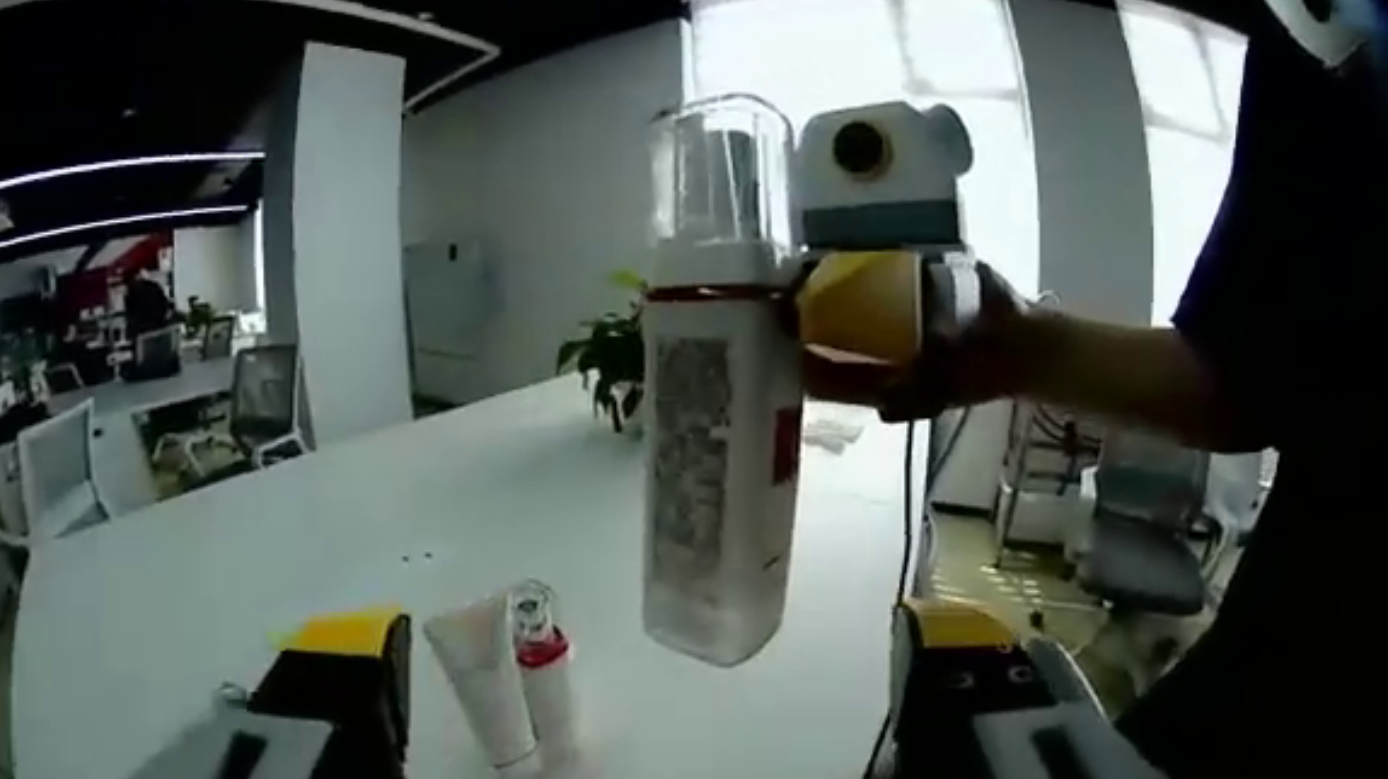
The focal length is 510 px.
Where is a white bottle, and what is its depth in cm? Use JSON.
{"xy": [721, 356], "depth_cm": 9.3}
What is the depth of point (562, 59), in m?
2.76
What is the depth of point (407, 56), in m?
2.77
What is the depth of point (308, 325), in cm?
238.3
